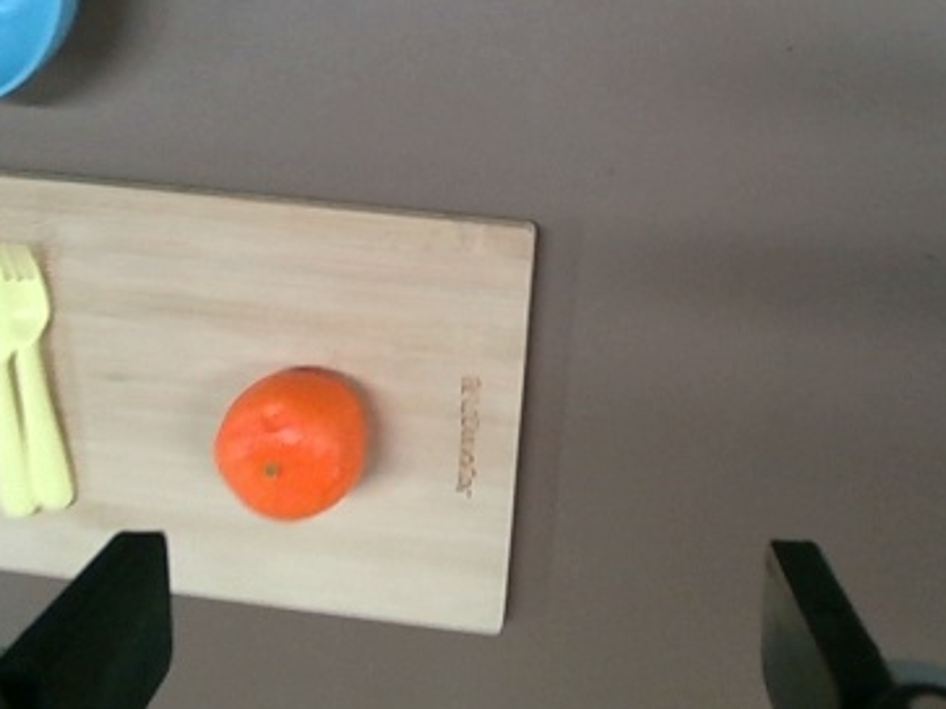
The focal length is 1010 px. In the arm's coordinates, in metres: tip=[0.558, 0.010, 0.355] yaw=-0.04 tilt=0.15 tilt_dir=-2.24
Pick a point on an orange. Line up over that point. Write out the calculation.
Orange: at (290, 449)
Where the gripper would land: (572, 191)
Error right in the picture: about -0.136 m
Error up in the picture: about -0.117 m
Picture right, in the arm's axes = (cos(yaw), sin(yaw)) = (cos(-0.04), sin(-0.04)) = (0.999, -0.040)
Picture up, in the arm's axes = (-sin(yaw), cos(yaw)) = (0.040, 0.999)
Move = error right * picture right + error up * picture up = -0.136 * (0.999, -0.040) + (-0.117) * (0.040, 0.999) = (-0.141, -0.111) m
Target = tip + move = (0.558, 0.010) + (-0.141, -0.111) = (0.417, -0.101) m
Length of the move = sqrt((-0.141)^2 + (-0.111)^2) = 0.179 m
Lined up to begin with (within 0.02 m)? 0.179 >= 0.02, so no
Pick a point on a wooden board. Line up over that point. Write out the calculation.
Wooden board: at (186, 293)
Where the gripper would land: (572, 191)
Error right in the picture: about -0.207 m
Error up in the picture: about -0.052 m
Picture right, in the arm's axes = (cos(yaw), sin(yaw)) = (cos(-0.04), sin(-0.04)) = (0.999, -0.040)
Picture up, in the arm's axes = (-sin(yaw), cos(yaw)) = (0.040, 0.999)
Move = error right * picture right + error up * picture up = -0.207 * (0.999, -0.040) + (-0.052) * (0.040, 0.999) = (-0.209, -0.044) m
Target = tip + move = (0.558, 0.010) + (-0.209, -0.044) = (0.349, -0.034) m
Length of the move = sqrt((-0.209)^2 + (-0.044)^2) = 0.214 m
Lined up to begin with (within 0.02 m)? 0.214 >= 0.02, so no
